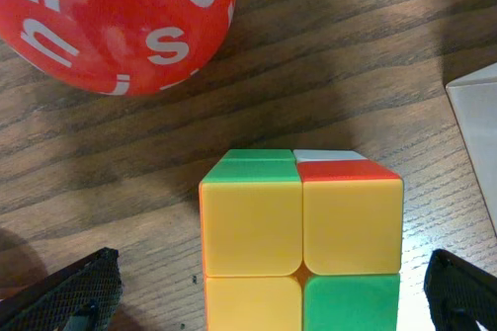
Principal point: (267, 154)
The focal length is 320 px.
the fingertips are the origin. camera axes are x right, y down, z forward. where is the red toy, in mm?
-30, -59, -29
